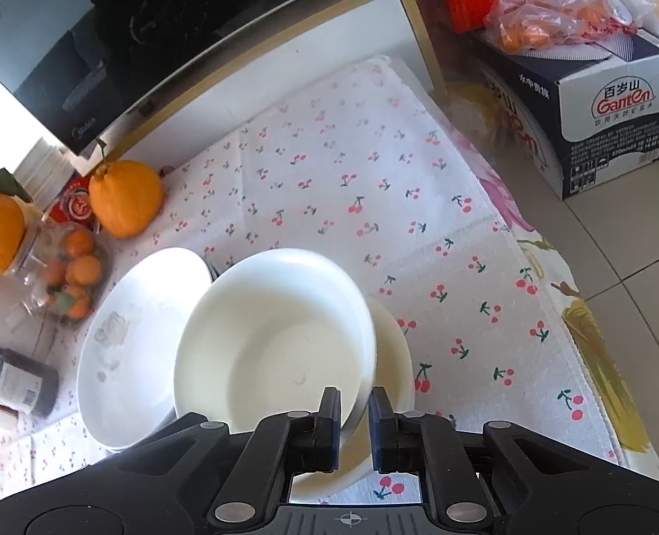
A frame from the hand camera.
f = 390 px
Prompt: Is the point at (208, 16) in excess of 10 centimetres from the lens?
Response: yes

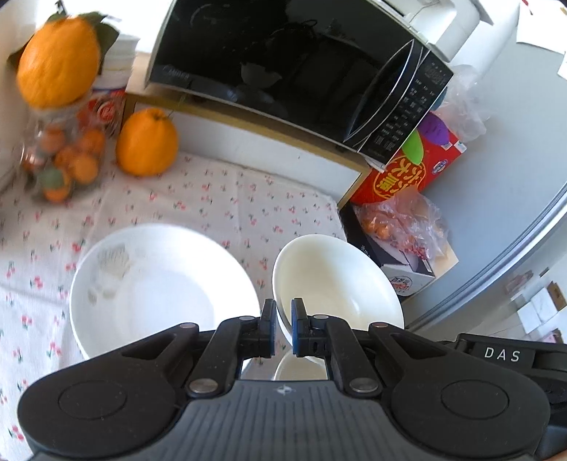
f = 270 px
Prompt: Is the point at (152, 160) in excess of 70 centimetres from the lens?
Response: no

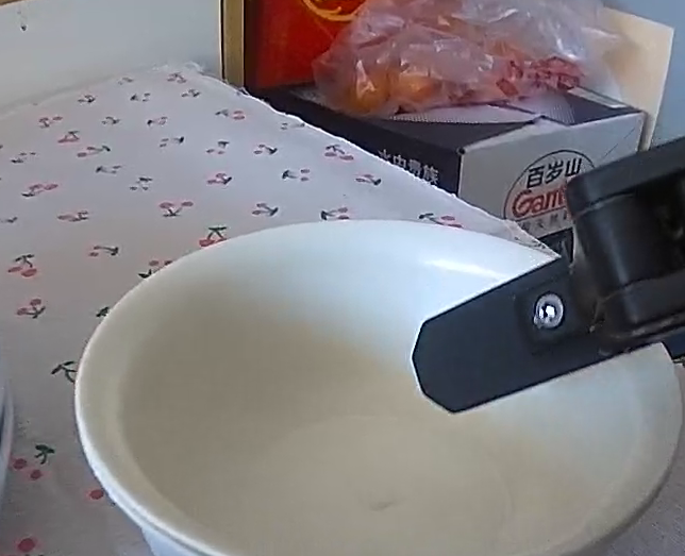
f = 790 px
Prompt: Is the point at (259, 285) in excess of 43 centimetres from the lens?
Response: no

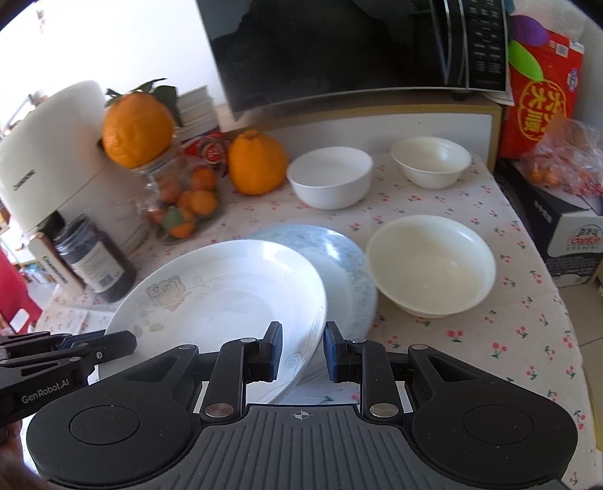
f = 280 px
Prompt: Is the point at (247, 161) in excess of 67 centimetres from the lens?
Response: no

